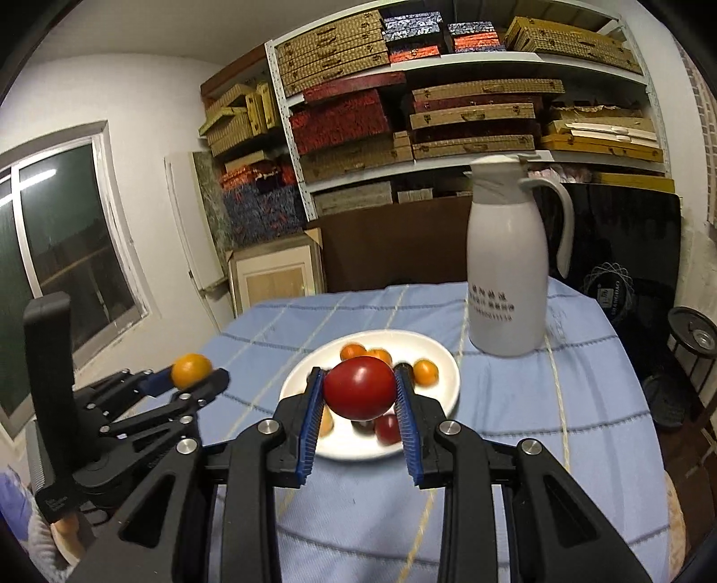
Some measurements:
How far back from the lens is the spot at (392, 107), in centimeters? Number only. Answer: 101.4
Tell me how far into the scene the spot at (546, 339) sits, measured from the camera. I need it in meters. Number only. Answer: 0.396
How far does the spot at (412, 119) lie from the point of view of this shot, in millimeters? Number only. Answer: 942
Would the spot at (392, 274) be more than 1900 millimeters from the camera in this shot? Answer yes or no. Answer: no
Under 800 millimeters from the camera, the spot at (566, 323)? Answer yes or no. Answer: yes
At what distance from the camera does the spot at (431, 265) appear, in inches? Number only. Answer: 46.7
